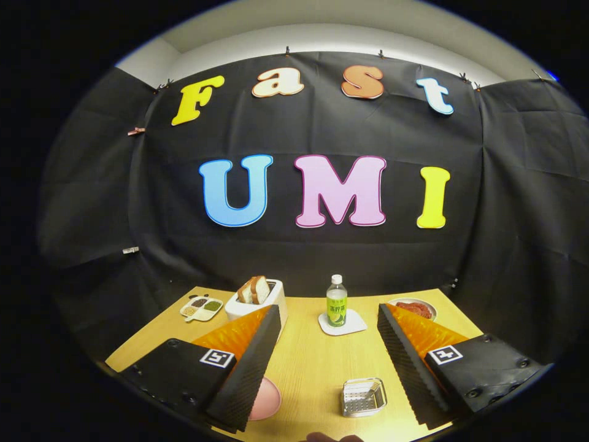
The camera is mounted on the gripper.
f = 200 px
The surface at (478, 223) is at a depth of 67.8 cm.
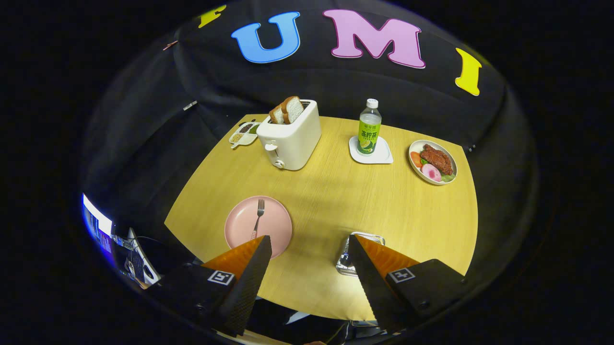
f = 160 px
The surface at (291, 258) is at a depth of 33.2 cm.
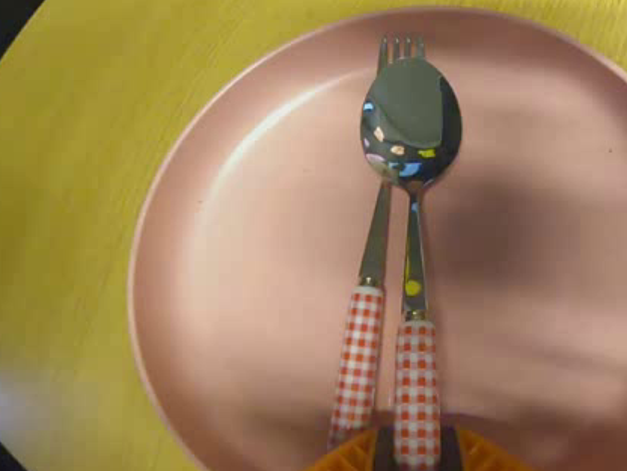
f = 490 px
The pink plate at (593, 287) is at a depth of 13.4 cm.
